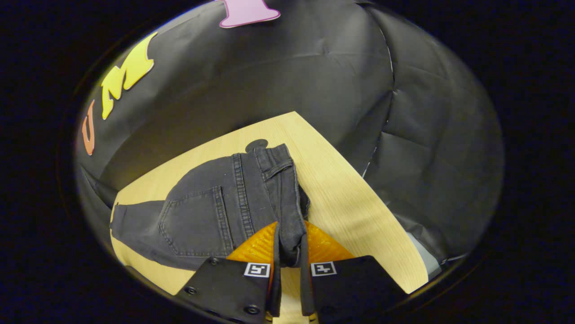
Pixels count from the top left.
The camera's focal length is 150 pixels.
How far is the point at (x=385, y=256) from me, looking through this camera? (in cm) Round it.
9 centimeters.
How far is the point at (x=275, y=68) from me, looking through this camera? (in cm) Round it.
32 centimeters.
How far is the point at (x=308, y=220) from me, looking through this camera? (in cm) Round it.
15 centimeters.
How far is the point at (x=205, y=69) from me, looking through this camera? (in cm) Round it.
25 centimeters.
How far is the point at (x=293, y=139) from me, looking through this camera? (in cm) Round it.
29 centimeters.
How far is the point at (x=273, y=61) from me, looking through this camera? (in cm) Round it.
30 centimeters.
Taking depth into account, what's the distance between the point at (x=293, y=139) and the point at (x=304, y=265)? (in cm) Round it.
26 centimeters.
For this image, determine the depth of the point at (x=304, y=265). (in cm) Round it.
7 centimeters.
